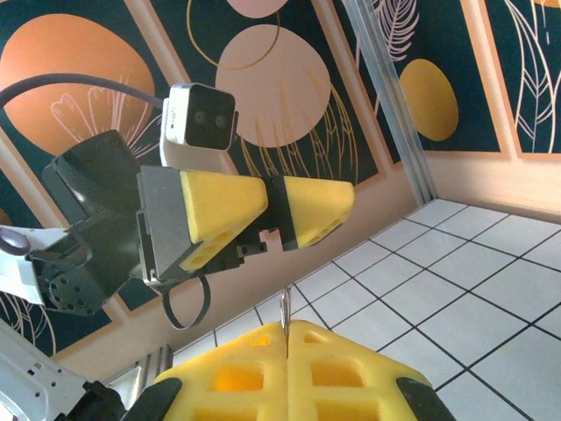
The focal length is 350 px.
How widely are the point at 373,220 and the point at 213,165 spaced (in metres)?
0.671

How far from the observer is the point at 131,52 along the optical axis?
2.171 feet

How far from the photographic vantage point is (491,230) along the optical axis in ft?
2.037

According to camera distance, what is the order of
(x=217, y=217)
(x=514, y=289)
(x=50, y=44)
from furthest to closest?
1. (x=50, y=44)
2. (x=514, y=289)
3. (x=217, y=217)

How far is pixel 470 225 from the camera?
2.180ft

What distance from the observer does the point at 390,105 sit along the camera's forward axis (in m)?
0.804

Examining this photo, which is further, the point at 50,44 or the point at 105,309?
the point at 105,309

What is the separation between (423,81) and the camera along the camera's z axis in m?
0.713

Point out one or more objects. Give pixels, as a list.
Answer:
- thin silvery wire (284, 312)

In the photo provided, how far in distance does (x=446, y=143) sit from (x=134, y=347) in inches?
32.27

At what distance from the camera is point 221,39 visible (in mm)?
702

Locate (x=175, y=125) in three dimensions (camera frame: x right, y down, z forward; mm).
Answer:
(-72, -60, 237)

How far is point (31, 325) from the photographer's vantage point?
2.306 ft

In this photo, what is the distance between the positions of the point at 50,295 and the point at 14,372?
18.8 cm

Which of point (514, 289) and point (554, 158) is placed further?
point (554, 158)

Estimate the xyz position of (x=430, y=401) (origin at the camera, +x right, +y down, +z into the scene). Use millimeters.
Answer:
(25, 31, 56)

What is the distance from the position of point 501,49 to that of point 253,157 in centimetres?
48.2

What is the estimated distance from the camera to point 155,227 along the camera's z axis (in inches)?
6.85
